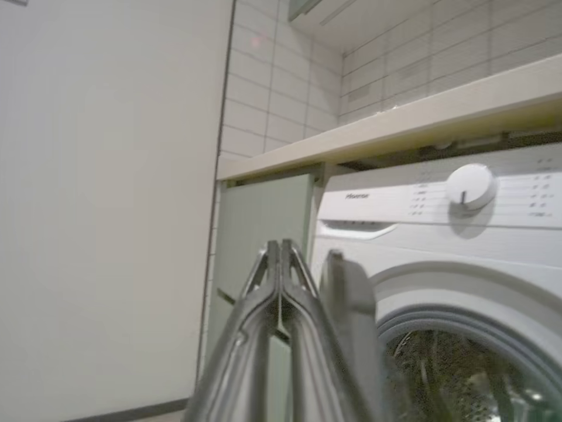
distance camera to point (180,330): 1.131 metres
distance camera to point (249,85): 1.098 metres
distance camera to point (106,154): 0.945 metres
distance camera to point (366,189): 0.531 metres
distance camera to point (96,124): 0.918 metres
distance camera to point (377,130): 0.493 metres
